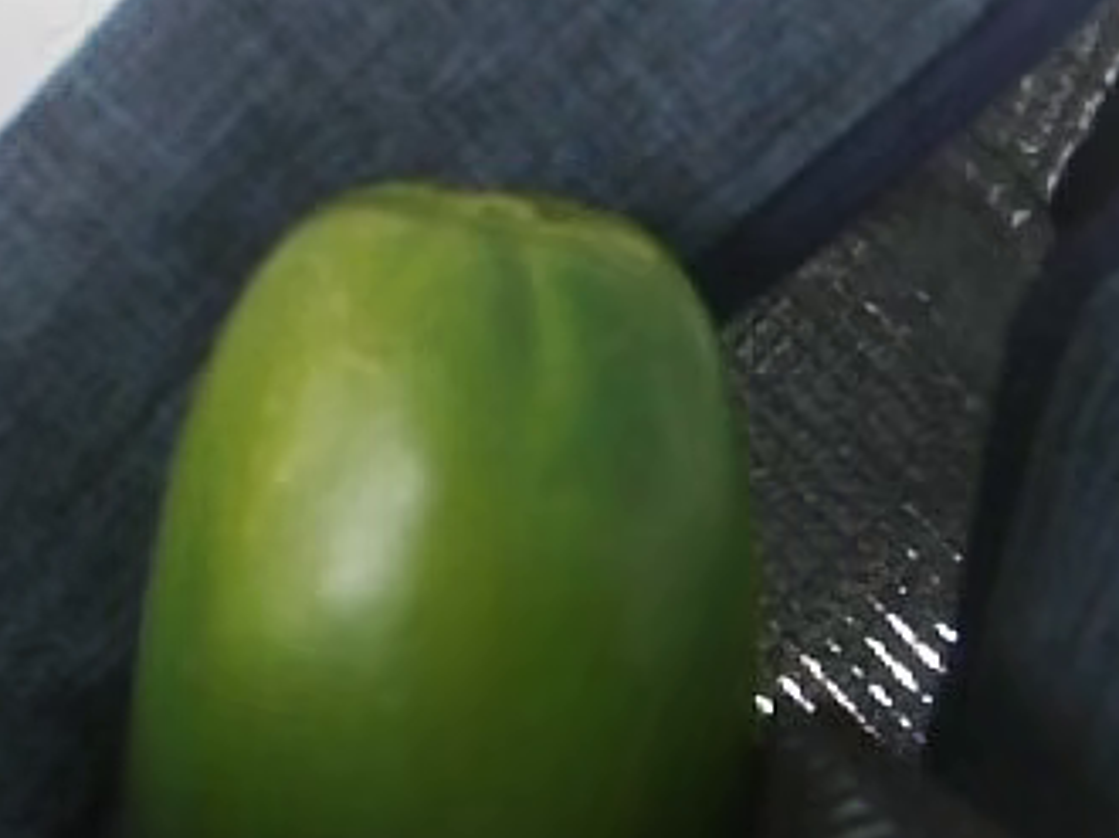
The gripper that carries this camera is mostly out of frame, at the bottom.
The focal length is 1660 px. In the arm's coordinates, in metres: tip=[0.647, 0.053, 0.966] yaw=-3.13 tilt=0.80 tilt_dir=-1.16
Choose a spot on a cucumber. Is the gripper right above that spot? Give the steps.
Cucumber: at (418, 737)
Spot straight below the gripper: (307, 823)
Gap right in the picture: about 0.012 m
Gap up in the picture: about 0.004 m
Picture right, in the arm's axes = (cos(yaw), sin(yaw)) = (cos(-3.13), sin(-3.13)) = (-1.000, -0.012)
Picture up, in the arm's axes = (-sin(yaw), cos(yaw)) = (0.012, -1.000)
Move = gap right * picture right + gap up * picture up = 0.012 * (-1.000, -0.012) + 0.004 * (0.012, -1.000) = (-0.012, -0.004) m
Goal = tip + move = (0.647, 0.053) + (-0.012, -0.004) = (0.635, 0.049) m
Distance to move = sqrt((-0.012)^2 + (-0.004)^2) = 0.013 m
Lined up (within 0.02 m)? 0.013 < 0.02, so yes
